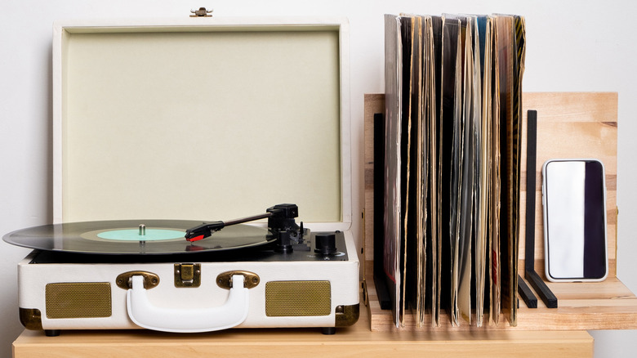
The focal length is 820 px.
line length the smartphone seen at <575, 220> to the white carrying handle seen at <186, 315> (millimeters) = 492
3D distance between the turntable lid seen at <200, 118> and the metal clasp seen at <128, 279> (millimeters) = 305
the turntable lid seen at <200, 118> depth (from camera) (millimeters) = 1072
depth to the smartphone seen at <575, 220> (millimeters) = 1007
